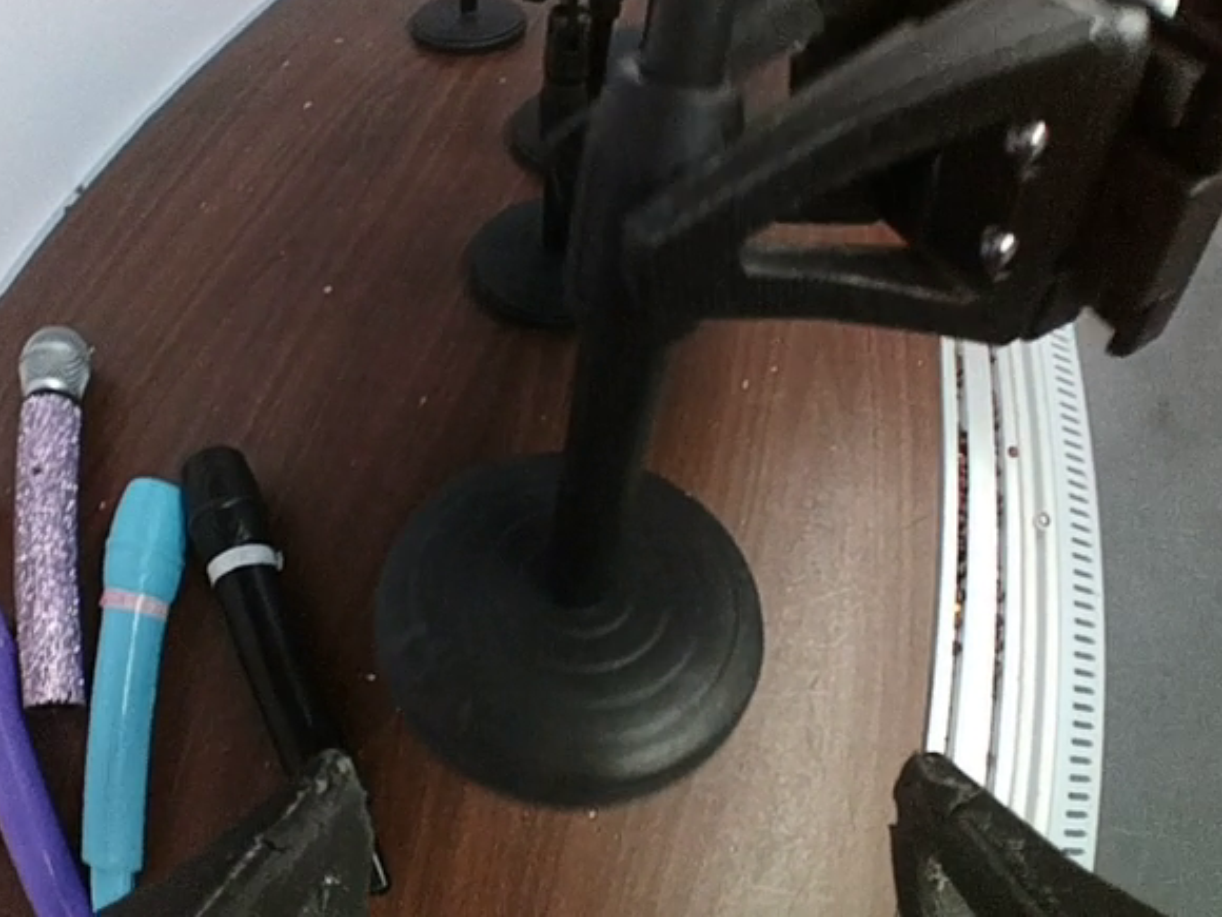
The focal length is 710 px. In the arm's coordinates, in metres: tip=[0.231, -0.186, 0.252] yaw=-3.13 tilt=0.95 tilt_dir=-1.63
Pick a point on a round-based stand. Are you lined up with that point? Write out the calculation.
Round-based stand: pixel (567, 707)
Going straight down, the gripper lands at: (603, 803)
Error right in the picture ≈ -0.010 m
Error up in the picture ≈ 0.023 m
Picture right, in the arm's axes = (cos(yaw), sin(yaw)) = (cos(-3.13), sin(-3.13)) = (-1.000, -0.012)
Picture up, in the arm's axes = (-sin(yaw), cos(yaw)) = (0.012, -1.000)
Move = error right · picture right + error up · picture up = -0.010 · (-1.000, -0.012) + 0.023 · (0.012, -1.000) = (0.010, -0.023) m
Goal = tip + move = (0.231, -0.186) + (0.010, -0.023) = (0.241, -0.209) m
Length of the move = √(0.010² + (-0.023)²) = 0.025 m
Lined up (within 0.02 m)? 0.025 ≥ 0.02, so no
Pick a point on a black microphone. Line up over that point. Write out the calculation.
Black microphone: pixel (234, 547)
Going straight down, the gripper lands at: (603, 803)
Error right in the picture ≈ -0.175 m
Error up in the picture ≈ 0.103 m
Picture right, in the arm's axes = (cos(yaw), sin(yaw)) = (cos(-3.13), sin(-3.13)) = (-1.000, -0.012)
Picture up, in the arm's axes = (-sin(yaw), cos(yaw)) = (0.012, -1.000)
Move = error right · picture right + error up · picture up = -0.175 · (-1.000, -0.012) + 0.103 · (0.012, -1.000) = (0.176, -0.101) m
Goal = tip + move = (0.231, -0.186) + (0.176, -0.101) = (0.407, -0.287) m
Length of the move = √(0.176² + (-0.101)²) = 0.203 m
Lined up to begin with (within 0.02 m)? 0.203 ≥ 0.02, so no
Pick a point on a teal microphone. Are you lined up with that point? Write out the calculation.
Teal microphone: pixel (146, 547)
Going straight down, the gripper lands at: (603, 803)
Error right in the picture ≈ -0.226 m
Error up in the picture ≈ 0.098 m
Picture right, in the arm's axes = (cos(yaw), sin(yaw)) = (cos(-3.13), sin(-3.13)) = (-1.000, -0.012)
Picture up, in the arm's axes = (-sin(yaw), cos(yaw)) = (0.012, -1.000)
Move = error right · picture right + error up · picture up = -0.226 · (-1.000, -0.012) + 0.098 · (0.012, -1.000) = (0.227, -0.095) m
Goal = tip + move = (0.231, -0.186) + (0.227, -0.095) = (0.458, -0.281) m
Length of the move = √(0.227² + (-0.095)²) = 0.246 m
Lined up (within 0.02 m)? 0.246 ≥ 0.02, so no
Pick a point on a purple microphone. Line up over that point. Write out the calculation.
Purple microphone: pixel (55, 357)
Going straight down, the gripper lands at: (603, 803)
Error right in the picture ≈ -0.336 m
Error up in the picture ≈ 0.206 m
Picture right, in the arm's axes = (cos(yaw), sin(yaw)) = (cos(-3.13), sin(-3.13)) = (-1.000, -0.012)
Picture up, in the arm's axes = (-sin(yaw), cos(yaw)) = (0.012, -1.000)
Move = error right · picture right + error up · picture up = -0.336 · (-1.000, -0.012) + 0.206 · (0.012, -1.000) = (0.338, -0.202) m
Goal = tip + move = (0.231, -0.186) + (0.338, -0.202) = (0.569, -0.388) m
Length of the move = √(0.338² + (-0.202)²) = 0.394 m
Lined up to begin with (within 0.02 m)? 0.394 ≥ 0.02, so no
